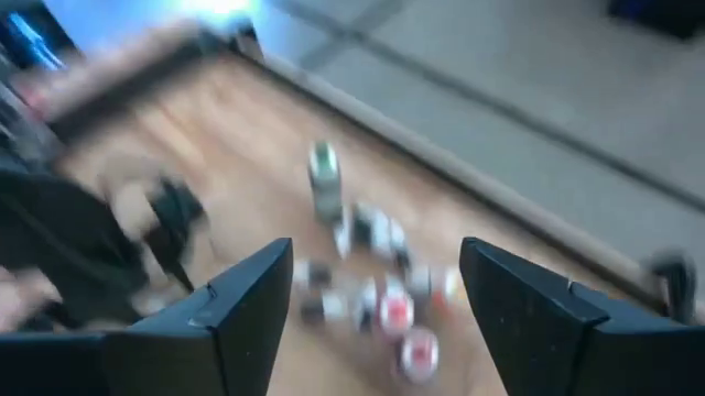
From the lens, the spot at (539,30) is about 2085 mm away.
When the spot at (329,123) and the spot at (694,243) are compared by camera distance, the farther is the spot at (694,243).
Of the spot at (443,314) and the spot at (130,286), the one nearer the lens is the spot at (130,286).
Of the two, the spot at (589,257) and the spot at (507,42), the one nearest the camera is the spot at (589,257).
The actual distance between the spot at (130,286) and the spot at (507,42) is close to 2261 mm.
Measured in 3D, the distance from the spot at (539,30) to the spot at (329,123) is 2111 mm.
